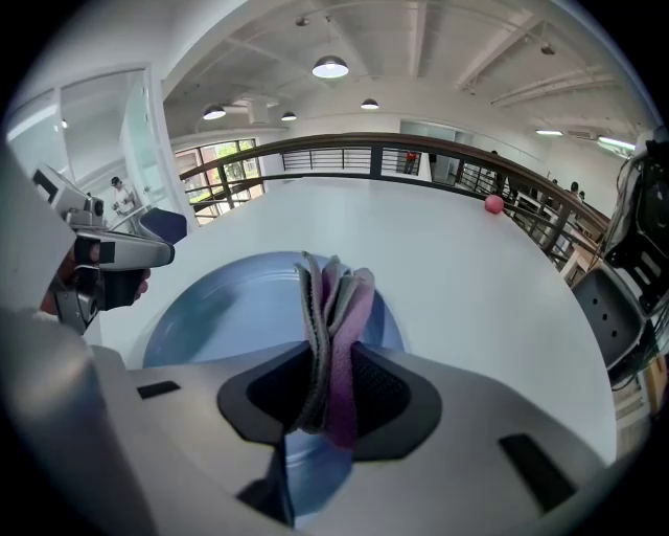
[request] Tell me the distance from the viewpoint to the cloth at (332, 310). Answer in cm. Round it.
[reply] 10 centimeters from the camera.
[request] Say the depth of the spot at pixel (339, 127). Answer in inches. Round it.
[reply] It's about 182 inches away.
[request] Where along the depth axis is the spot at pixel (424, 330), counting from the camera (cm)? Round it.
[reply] Estimated at 15 centimeters.
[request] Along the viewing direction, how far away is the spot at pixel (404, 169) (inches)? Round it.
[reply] Its depth is about 206 inches.
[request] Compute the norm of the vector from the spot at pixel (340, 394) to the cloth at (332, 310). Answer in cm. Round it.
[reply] About 6 centimeters, straight-line.
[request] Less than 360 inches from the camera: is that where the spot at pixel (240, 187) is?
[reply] yes
